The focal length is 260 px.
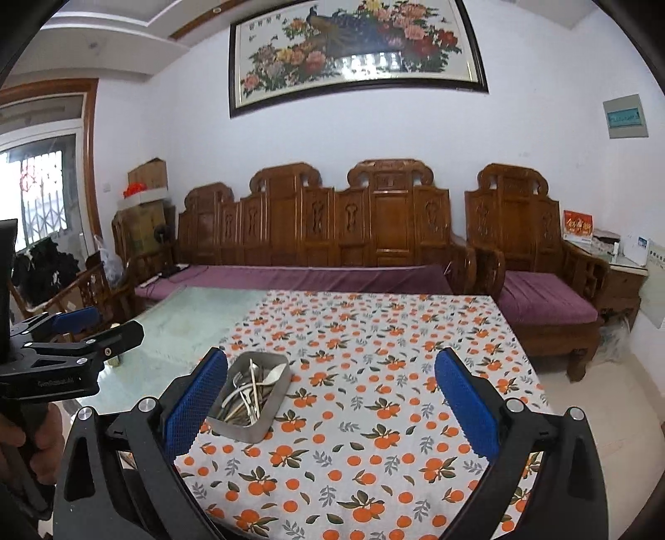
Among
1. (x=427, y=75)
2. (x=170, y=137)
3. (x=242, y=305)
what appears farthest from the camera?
(x=170, y=137)

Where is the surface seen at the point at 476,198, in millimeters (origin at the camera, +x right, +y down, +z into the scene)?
(875, -493, 1306)

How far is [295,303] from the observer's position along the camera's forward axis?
0.898 metres

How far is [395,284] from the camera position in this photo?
1.244 meters

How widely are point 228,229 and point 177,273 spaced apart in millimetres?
540

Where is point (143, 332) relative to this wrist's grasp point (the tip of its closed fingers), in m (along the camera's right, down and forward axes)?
(-0.142, 0.003, 0.022)

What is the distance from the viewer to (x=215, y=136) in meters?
1.659

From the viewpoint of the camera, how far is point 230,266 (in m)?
1.782

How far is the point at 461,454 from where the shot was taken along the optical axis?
31.0cm

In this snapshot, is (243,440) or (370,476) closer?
(370,476)

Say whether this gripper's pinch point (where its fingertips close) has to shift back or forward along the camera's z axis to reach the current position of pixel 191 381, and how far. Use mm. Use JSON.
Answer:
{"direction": "back", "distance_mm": 46}

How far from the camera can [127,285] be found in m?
1.561

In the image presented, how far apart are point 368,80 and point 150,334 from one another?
1.788m

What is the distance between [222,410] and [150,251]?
1.839 meters

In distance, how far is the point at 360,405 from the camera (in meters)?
0.453

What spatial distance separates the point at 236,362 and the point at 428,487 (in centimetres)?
46.0

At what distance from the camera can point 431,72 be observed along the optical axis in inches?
43.94

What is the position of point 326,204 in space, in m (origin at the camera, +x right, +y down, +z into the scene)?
(-0.031, -0.482, 1.571)

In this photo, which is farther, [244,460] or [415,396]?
[415,396]

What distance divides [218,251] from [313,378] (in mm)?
1623

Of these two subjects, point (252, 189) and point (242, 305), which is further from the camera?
point (252, 189)

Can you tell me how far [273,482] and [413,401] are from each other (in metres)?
0.302

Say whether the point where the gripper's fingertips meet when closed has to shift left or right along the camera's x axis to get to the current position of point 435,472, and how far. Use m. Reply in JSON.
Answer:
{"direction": "right", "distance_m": 0.162}

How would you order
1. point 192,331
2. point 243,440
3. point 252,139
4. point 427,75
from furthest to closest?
1. point 252,139
2. point 427,75
3. point 192,331
4. point 243,440

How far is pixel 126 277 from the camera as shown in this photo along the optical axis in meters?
1.538

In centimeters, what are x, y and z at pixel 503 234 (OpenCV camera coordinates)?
(104.2, -27.5, 128.0)

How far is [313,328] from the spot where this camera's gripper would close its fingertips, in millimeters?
620
